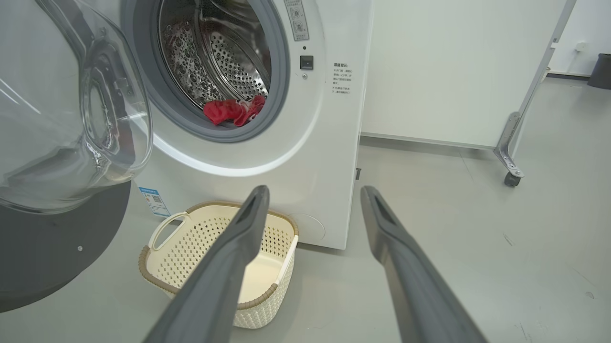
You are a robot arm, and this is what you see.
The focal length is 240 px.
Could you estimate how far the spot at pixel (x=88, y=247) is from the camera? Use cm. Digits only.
31.7

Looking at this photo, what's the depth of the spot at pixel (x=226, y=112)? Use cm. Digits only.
55.6

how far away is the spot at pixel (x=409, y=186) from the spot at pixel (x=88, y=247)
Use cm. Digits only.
92.9

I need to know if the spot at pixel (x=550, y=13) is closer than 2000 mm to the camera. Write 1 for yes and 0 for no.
1

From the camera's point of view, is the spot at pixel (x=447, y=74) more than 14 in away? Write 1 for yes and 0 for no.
1

